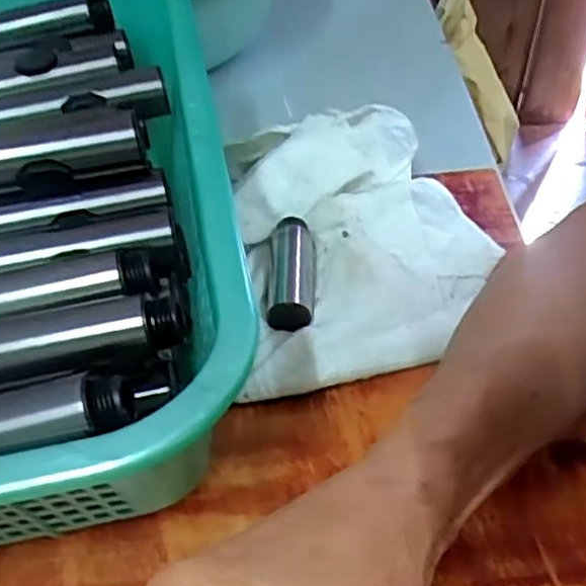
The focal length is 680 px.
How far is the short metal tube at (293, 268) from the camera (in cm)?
39.1
